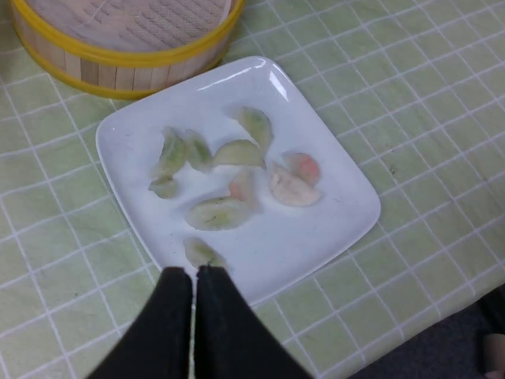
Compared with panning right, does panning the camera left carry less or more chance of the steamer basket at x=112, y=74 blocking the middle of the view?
More

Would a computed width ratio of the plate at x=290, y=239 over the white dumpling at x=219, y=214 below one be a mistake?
Yes

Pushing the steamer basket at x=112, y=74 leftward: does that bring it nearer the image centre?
No

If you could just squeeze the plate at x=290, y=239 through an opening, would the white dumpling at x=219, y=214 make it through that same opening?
Yes

